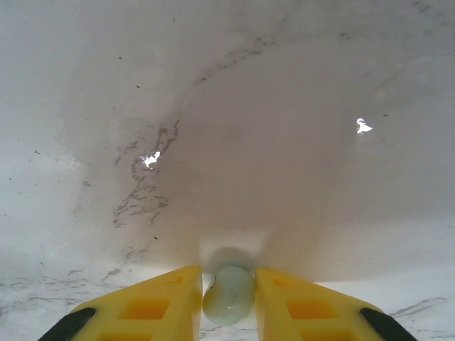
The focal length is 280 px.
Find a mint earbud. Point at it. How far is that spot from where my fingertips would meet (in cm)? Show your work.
Where the fingertips would meet: at (228, 279), depth ≈ 9.3 cm
Mint earbud: at (227, 297), depth ≈ 8.7 cm
Ahead = object depth - fingertip depth = 8.7 - 9.3 = -0.6 cm
Right of the fingertips ≈ 0.0 cm
Down from the fingertips ≈ 0.3 cm
Distance = √(ahead² + right² + down²) = √((-0.6)² + 0.0² + 0.3²) = 0.7 cm
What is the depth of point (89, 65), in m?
0.061
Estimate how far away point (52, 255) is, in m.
0.101
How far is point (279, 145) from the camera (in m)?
0.067
